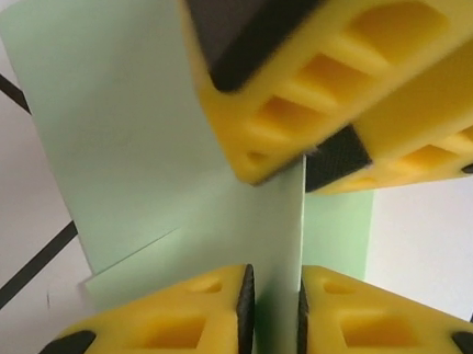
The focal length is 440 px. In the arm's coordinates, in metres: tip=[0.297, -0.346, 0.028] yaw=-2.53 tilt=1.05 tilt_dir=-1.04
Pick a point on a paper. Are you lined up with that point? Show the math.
Paper: pixel (139, 104)
Going straight down, the gripper lands at: (273, 287)
Offset right in the picture: about -0.040 m
Offset up in the picture: about 0.058 m
Picture right, in the arm's axes = (cos(yaw), sin(yaw)) = (cos(-2.53), sin(-2.53)) = (-0.819, -0.574)
Picture up, in the arm's axes = (-sin(yaw), cos(yaw)) = (0.574, -0.819)
Move = offset right * picture right + offset up * picture up = -0.040 * (-0.819, -0.574) + 0.058 * (0.574, -0.819) = (0.066, -0.025) m
New position = tip + move = (0.297, -0.346) + (0.066, -0.025) = (0.363, -0.371) m
Length of the move = sqrt(0.066^2 + (-0.025)^2) = 0.071 m
Lined up (within 0.02 m)? 0.071 >= 0.02, so no
